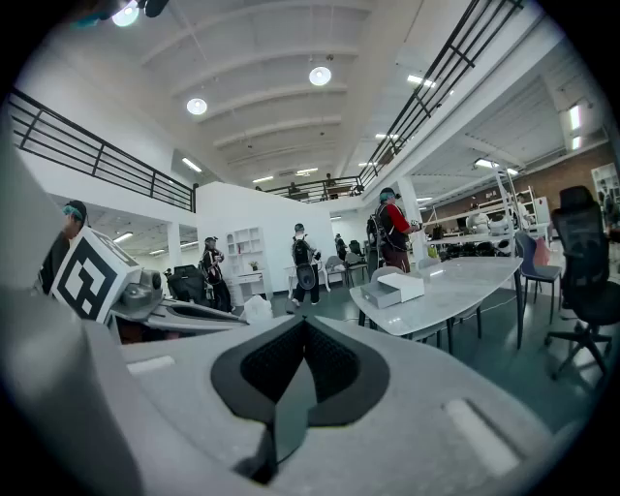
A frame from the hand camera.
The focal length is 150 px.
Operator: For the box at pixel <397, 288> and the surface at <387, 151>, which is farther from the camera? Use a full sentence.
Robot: For the box at pixel <397, 288> versus the surface at <387, 151>, the deeper object is the surface at <387, 151>.
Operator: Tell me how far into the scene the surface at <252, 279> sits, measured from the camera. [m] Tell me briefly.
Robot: The surface at <252, 279> is at a depth of 3.286 metres.
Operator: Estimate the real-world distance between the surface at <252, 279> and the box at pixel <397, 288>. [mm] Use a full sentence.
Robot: The segment joining the surface at <252, 279> and the box at pixel <397, 288> has a length of 3246 millimetres.
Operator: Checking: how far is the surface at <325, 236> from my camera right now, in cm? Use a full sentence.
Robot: The camera is separated from the surface at <325, 236> by 386.2 centimetres.
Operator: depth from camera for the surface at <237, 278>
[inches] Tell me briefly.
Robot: The depth of the surface at <237, 278> is 127.8 inches.
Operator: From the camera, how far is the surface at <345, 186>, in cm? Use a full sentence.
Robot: Measured from the camera, the surface at <345, 186> is 548.8 centimetres away.
